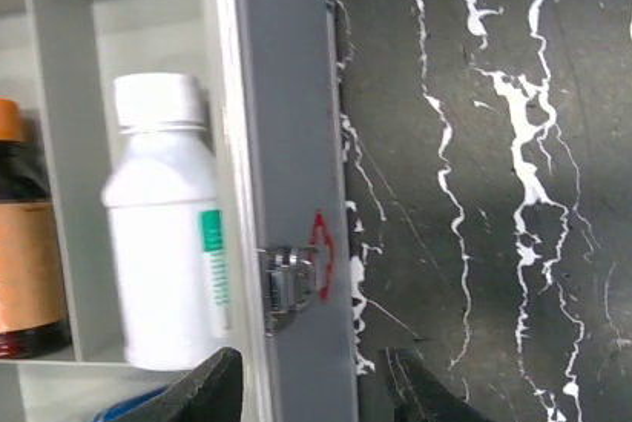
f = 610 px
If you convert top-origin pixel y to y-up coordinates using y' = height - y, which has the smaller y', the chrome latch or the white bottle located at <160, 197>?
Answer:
the chrome latch
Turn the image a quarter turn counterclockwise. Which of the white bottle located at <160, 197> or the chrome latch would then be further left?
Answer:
the white bottle
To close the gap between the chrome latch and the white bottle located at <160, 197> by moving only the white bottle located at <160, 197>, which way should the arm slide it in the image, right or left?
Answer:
right
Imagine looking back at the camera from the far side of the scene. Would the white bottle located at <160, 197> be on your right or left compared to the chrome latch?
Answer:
right
